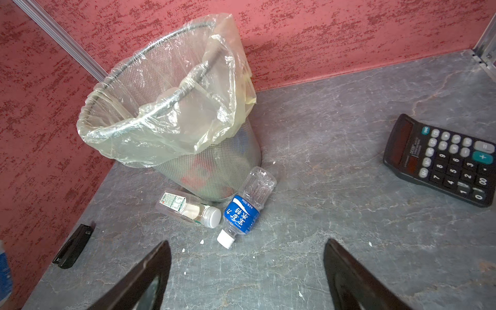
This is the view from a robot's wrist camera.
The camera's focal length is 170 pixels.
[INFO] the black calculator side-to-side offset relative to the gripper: Right 34 cm
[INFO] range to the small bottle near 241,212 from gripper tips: 25 cm
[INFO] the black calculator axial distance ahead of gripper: 19 cm
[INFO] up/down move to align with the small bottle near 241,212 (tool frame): Down 16 cm
